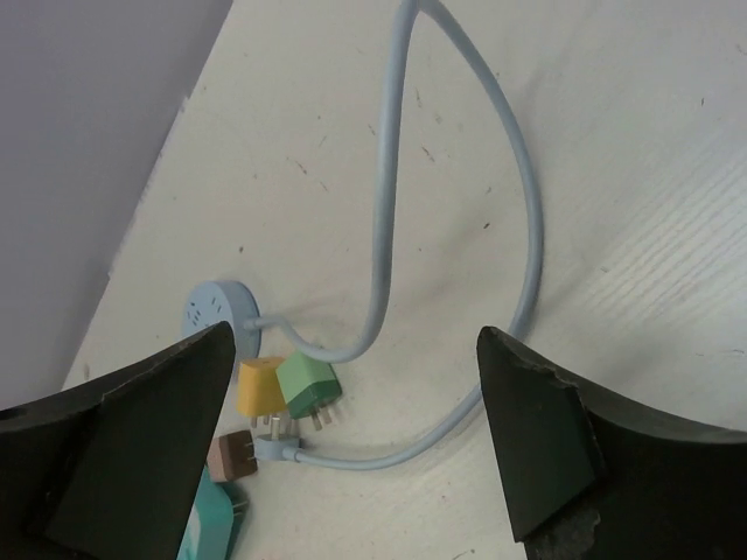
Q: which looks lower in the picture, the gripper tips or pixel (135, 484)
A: Pixel (135, 484) is lower in the picture.
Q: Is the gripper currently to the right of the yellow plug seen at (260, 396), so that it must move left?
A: Yes.
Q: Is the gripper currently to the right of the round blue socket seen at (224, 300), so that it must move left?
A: Yes.
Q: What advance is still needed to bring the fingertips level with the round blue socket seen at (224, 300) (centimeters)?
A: Something like 17.3 centimeters.
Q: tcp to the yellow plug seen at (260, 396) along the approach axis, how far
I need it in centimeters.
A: About 8.5 centimeters.
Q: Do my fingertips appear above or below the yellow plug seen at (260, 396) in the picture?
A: In the picture, the fingertips are above the yellow plug seen at (260, 396).
